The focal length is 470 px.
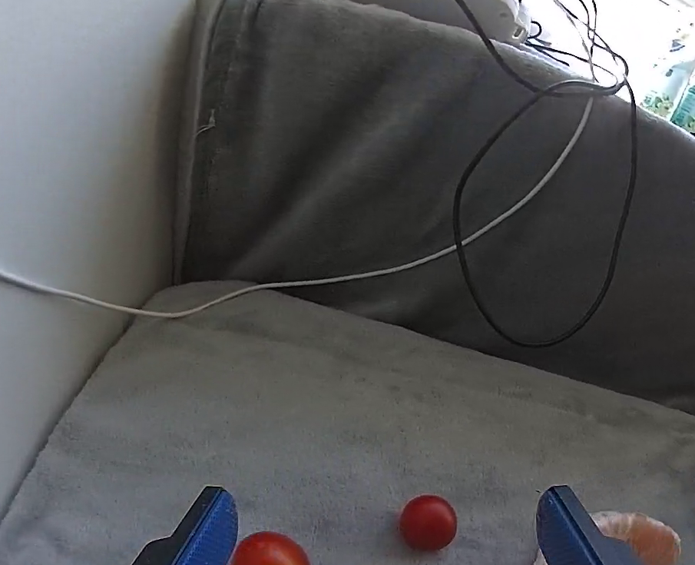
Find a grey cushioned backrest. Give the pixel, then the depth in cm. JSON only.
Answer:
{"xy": [398, 164], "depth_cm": 27.6}

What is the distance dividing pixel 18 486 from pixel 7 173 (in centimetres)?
13.8

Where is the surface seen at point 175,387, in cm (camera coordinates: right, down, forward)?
(-9.1, 5.2, 23.2)

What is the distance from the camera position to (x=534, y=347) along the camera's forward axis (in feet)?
1.079

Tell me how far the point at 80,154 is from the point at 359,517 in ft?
0.685

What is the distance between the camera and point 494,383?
0.286 metres

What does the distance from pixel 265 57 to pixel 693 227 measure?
0.294 m

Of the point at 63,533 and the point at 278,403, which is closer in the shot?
the point at 63,533

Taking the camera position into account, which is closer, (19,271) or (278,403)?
(19,271)

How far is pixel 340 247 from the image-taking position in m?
0.311

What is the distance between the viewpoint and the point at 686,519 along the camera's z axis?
0.214m

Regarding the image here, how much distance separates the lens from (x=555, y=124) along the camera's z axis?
9.81 inches

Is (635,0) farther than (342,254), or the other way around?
(635,0)

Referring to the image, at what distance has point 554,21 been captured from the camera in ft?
2.292

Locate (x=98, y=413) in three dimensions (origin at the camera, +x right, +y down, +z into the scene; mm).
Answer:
(-126, 60, 206)

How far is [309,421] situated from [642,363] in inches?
10.65

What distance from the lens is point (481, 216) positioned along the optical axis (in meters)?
0.288

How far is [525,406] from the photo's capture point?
27.5 centimetres
